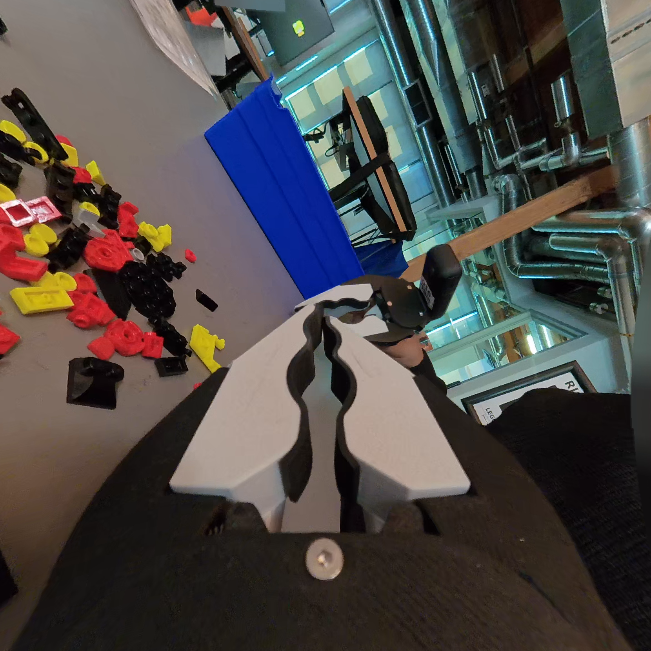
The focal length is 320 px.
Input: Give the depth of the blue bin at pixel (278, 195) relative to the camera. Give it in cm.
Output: ~42.5 cm
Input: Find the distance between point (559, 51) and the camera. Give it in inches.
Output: ~118.7 in
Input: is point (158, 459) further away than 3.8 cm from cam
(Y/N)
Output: Y
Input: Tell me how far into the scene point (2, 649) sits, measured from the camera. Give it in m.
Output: ~0.067 m
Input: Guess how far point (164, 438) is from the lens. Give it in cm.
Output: ~7.3 cm
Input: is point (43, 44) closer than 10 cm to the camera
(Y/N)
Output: N
